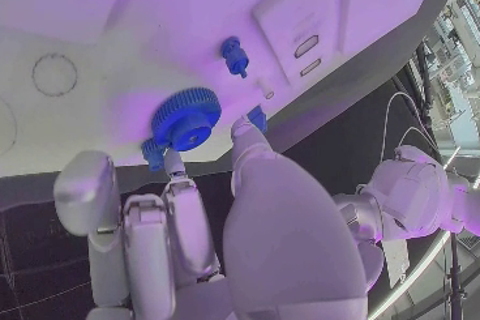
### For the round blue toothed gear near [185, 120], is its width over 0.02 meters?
yes

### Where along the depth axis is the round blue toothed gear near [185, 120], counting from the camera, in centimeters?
About 13.0 centimeters.

